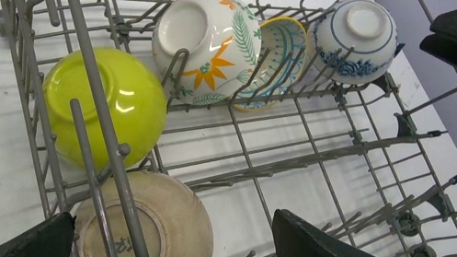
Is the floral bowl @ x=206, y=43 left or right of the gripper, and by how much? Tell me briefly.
21 millimeters right or so.
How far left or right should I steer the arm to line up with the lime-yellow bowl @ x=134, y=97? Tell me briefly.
About 35 millimeters left, I think.
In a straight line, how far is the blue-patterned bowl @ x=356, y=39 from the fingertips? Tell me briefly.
Estimated at 380 millimeters.
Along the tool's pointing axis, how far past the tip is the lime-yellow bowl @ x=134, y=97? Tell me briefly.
Approximately 130 millimeters.
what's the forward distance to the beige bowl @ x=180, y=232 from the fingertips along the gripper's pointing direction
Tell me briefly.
The beige bowl @ x=180, y=232: 42 millimeters.
